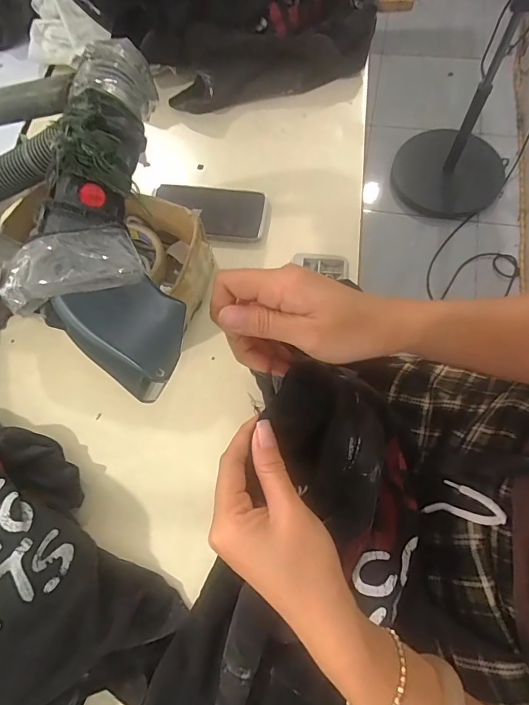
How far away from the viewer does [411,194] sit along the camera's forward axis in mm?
1363

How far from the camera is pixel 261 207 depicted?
552 millimetres

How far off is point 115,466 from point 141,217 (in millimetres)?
297

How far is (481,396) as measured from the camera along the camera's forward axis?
0.446 meters

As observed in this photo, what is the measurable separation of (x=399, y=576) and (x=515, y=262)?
125.4 centimetres

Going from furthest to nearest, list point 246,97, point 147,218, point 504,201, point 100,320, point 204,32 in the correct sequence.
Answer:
point 504,201 → point 246,97 → point 204,32 → point 147,218 → point 100,320

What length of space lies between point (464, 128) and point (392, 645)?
138.4 centimetres

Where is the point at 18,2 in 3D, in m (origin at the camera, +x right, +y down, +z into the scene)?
(-0.394, -0.560, 0.660)

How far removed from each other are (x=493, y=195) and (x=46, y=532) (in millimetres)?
1549

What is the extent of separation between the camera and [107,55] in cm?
28.3

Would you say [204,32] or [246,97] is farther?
[246,97]

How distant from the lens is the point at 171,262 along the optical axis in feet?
1.653

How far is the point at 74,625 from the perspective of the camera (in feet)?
1.141

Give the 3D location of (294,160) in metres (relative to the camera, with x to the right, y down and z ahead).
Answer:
(0.043, -0.278, 0.597)

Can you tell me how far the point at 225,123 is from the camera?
618 millimetres

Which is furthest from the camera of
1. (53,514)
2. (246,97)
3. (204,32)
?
(246,97)

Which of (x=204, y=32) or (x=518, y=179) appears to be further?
(x=518, y=179)

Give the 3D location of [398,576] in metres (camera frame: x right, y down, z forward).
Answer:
(0.115, 0.193, 0.354)

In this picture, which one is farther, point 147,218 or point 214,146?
point 214,146

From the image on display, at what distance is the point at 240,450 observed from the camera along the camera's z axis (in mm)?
270

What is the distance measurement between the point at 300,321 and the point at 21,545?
30.2 centimetres

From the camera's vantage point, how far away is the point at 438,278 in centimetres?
133.8

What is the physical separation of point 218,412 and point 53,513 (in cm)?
19.0
